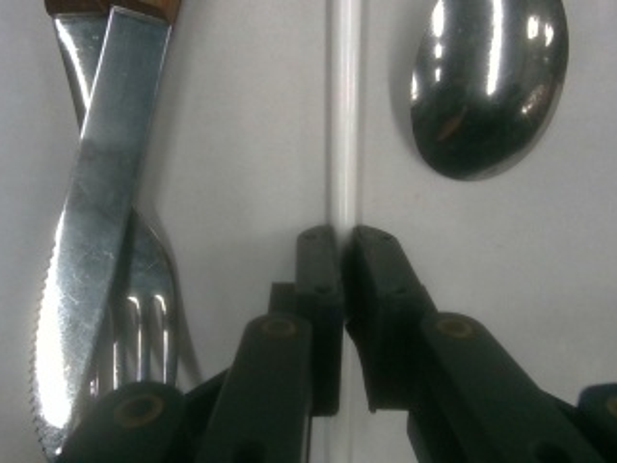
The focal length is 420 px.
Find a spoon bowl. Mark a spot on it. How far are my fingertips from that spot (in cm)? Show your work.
Where the fingertips would meet: pixel (339, 256), depth ≈ 11.2 cm
Spoon bowl: pixel (484, 81), depth ≈ 9.8 cm
Forward = object depth - fingertip depth = 9.8 - 11.2 = -1.4 cm
Right of the fingertips ≈ 3.3 cm
Down from the fingertips ≈ -4.2 cm
Straight-line distance = sqrt(forward^2 + right^2 + down^2) = sqrt((-1.4)^2 + 3.3^2 + (-4.2)^2) = 5.5 cm
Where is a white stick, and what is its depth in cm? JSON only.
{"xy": [342, 116], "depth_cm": 10.5}
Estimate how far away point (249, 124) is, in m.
0.103
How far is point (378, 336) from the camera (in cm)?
7.0
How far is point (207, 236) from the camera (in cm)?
10.6
